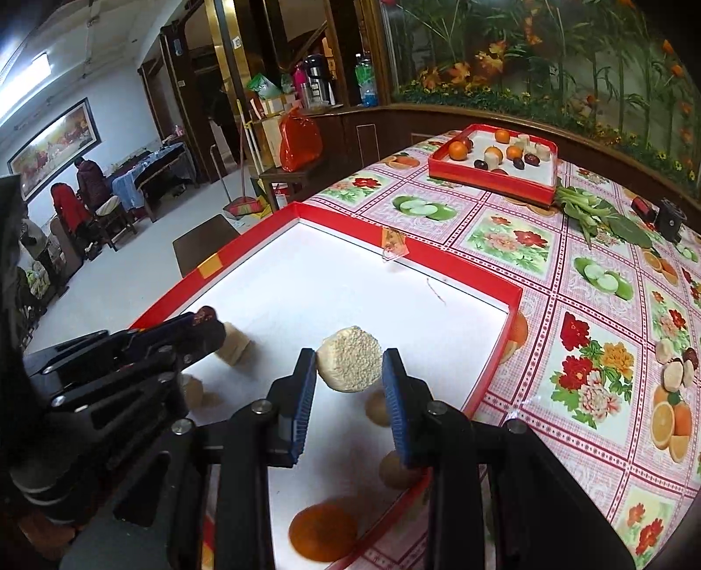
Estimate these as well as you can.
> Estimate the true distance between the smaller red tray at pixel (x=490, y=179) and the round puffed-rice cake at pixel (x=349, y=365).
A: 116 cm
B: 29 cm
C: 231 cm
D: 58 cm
B
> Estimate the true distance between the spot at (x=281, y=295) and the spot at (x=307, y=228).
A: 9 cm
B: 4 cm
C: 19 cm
A
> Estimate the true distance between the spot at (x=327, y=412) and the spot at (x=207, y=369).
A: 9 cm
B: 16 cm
A
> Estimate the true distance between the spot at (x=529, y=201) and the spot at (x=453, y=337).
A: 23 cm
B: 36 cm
A
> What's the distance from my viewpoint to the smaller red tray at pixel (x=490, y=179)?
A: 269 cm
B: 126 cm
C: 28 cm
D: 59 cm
C
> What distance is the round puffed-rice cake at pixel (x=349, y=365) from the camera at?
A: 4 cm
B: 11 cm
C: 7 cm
B
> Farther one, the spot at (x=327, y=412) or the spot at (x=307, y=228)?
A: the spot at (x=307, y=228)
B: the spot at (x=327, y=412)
A
